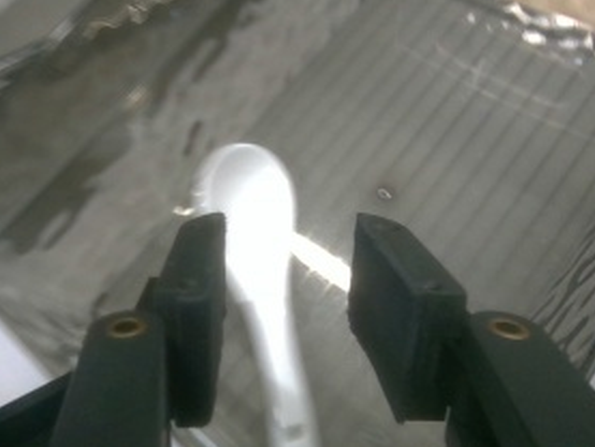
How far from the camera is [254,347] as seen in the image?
0.639 ft

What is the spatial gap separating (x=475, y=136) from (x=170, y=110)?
139mm

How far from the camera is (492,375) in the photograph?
6.4 centimetres

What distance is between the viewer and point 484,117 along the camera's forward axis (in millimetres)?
228

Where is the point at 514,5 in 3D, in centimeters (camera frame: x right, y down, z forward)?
(10.9, -11.1, 24.9)

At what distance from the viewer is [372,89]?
0.237 meters

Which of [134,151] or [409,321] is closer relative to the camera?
[409,321]

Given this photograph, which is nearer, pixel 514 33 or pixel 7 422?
pixel 7 422

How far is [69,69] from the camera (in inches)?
7.08

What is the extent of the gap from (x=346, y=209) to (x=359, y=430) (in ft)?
0.300

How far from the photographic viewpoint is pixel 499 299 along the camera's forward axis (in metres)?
0.197

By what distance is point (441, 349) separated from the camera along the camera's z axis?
7.7 cm

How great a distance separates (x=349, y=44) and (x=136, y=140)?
13.3 cm

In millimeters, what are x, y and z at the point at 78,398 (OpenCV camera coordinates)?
(-26, 21, 54)

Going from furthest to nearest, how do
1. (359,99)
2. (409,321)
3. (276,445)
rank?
(359,99)
(276,445)
(409,321)

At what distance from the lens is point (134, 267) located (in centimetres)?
21.1

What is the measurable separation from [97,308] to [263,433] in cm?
9.2

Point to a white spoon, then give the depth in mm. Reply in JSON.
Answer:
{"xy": [258, 200], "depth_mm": 200}
